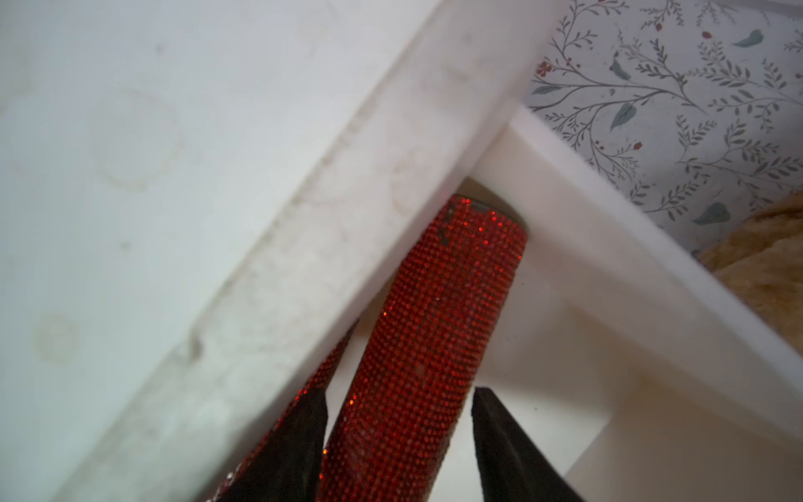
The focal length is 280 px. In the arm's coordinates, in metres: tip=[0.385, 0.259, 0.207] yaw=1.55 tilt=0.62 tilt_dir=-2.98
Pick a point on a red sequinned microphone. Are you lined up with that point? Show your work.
Red sequinned microphone: at (411, 384)
Where the gripper would land if lowered straight down: (400, 406)
Offset right in the image ≈ 0.005 m
Offset up in the image ≈ 0.012 m
Image right, in the arm's axes = (cos(yaw), sin(yaw)) = (cos(1.55), sin(1.55)) = (0.021, 1.000)
Image up, in the arm's axes = (-sin(yaw), cos(yaw)) = (-1.000, 0.021)
Move = offset right · image right + offset up · image up = 0.005 · (0.021, 1.000) + 0.012 · (-1.000, 0.021) = (-0.012, 0.005) m
Goal = tip + move = (0.385, 0.259) + (-0.012, 0.005) = (0.373, 0.264) m
Length of the move = √((-0.012)² + 0.005²) = 0.013 m
Lined up (within 0.02 m)? 0.013 < 0.02, so yes
